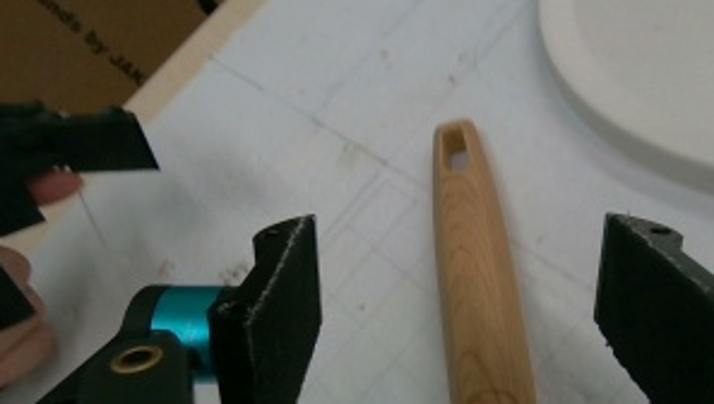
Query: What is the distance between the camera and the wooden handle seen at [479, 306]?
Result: 143 mm.
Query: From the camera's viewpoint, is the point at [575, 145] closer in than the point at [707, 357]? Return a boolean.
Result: False
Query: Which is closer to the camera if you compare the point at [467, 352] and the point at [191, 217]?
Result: The point at [467, 352].
